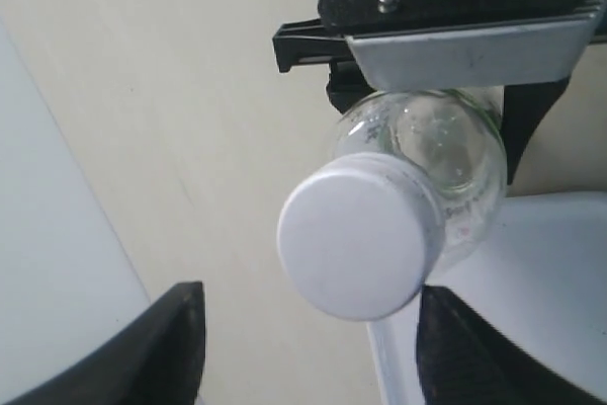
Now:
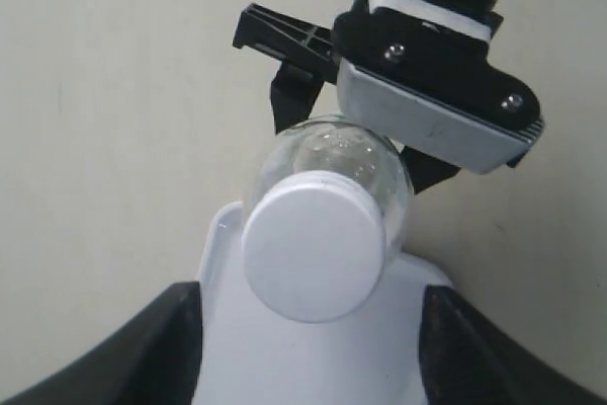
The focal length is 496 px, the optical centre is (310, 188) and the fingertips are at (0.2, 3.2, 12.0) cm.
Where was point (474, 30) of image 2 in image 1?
out of view
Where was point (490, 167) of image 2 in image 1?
[567, 66]
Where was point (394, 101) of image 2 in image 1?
[410, 51]
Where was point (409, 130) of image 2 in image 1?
[446, 71]
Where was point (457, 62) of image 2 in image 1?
out of view
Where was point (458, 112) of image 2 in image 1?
[485, 26]
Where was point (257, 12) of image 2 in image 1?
[286, 31]
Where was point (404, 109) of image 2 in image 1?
[425, 54]
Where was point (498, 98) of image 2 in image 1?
out of view
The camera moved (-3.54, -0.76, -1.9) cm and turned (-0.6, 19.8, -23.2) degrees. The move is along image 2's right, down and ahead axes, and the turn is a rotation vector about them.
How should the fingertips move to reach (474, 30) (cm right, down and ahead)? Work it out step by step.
In image 1: out of view, so can't triangulate
Estimated depth ≈ 18.2 cm
Right of the camera = (x - centre x) · depth / focal length = (474 - 310) · 18.2 / 496 = 6.0 cm
Down from the camera = (y - centre y) · depth / focal length = (30 - 188) · 18.2 / 496 = -5.8 cm
Offset = (right, down, depth) - fingertips = (6.0, -5.8, 18.2) - (0.2, 3.2, 12.0) = (5.8, -9.0, 6.2) cm
Would closing now pinch that exact spot? no
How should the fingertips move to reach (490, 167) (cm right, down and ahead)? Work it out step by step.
In image 1: (567, 66)
Lens distortion: small
Corrected for the turn = (567, 66) rotated by (0.6, -19.8, 23.2) degrees = (404, 142)
Disparity in x = 404 - 490 = -86 px
Pixels from centre = 404 - 310 = 94 px
Depth = (focal length · move right - pixels from centre · move ahead) / disparity = (496 · (-3.54) - 94 · (-1.9)) / (-86) = (-1755.84 - (-178.6)) / (-86) = -1577.24 / (-86) = 18.3 cm
Right of the camera = (x - centre x) · depth / focal length = (490 - 310) · 18.3 / 496 = 6.6 cm
Down from the camera = (y - centre y) · depth / focal length = (167 - 188) · 18.3 / 496 = -0.8 cm
Offset = (right, down, depth) - fingertips = (6.6, -0.8, 18.3) - (0.2, 3.2, 12.0) = (6.4, -4.0, 6.3) cm
Would closing now pinch that exact spot? no
